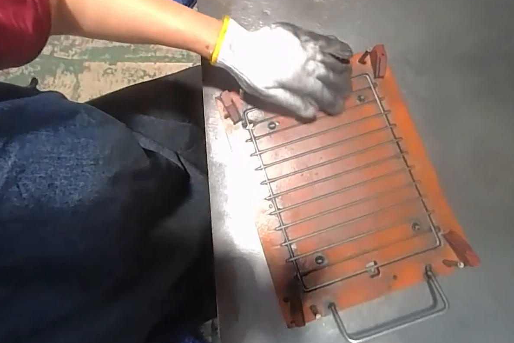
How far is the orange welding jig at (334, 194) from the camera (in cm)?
43.4
